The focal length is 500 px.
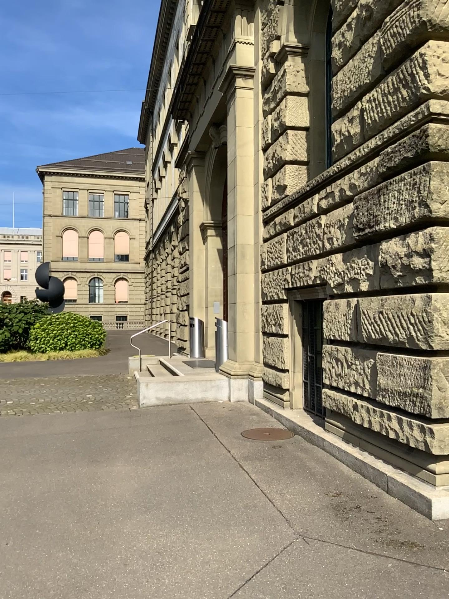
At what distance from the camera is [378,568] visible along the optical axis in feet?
9.76

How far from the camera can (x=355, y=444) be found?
4.87 m

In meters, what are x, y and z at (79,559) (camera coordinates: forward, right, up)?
(3.05, -0.88, -1.62)

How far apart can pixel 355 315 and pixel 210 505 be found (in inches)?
88.6

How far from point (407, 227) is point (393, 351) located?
1052 millimetres

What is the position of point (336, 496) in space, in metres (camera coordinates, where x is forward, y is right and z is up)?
(3.99, 0.90, -1.62)

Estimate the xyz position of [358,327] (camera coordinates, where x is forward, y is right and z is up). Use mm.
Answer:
(4867, 1306, -337)

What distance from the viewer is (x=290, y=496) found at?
4004mm

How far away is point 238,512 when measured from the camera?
12.2ft

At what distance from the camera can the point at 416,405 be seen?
13.0 feet

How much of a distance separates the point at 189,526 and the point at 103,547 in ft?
2.02

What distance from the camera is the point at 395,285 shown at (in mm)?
4305

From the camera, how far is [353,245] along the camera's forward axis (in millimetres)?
4996

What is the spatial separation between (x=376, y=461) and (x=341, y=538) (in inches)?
48.6

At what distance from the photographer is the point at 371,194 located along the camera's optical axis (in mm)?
4680

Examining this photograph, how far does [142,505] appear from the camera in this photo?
3.81m
